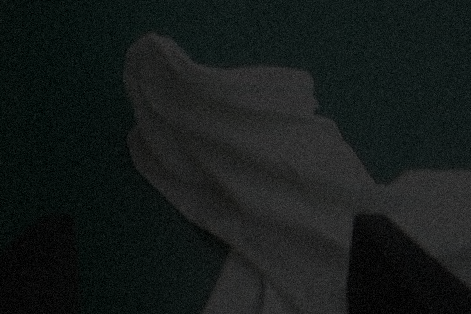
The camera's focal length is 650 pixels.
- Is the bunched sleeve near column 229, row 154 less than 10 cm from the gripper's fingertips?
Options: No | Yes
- No
